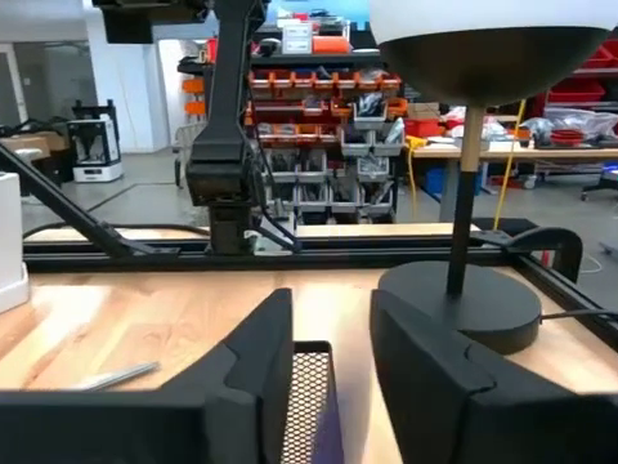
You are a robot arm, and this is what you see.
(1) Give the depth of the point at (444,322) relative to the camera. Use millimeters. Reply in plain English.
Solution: I'd say 360 millimeters.
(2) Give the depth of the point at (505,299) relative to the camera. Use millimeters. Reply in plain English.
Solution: I'd say 399 millimeters.
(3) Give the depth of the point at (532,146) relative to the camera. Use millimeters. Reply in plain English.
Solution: I'd say 2171 millimeters.
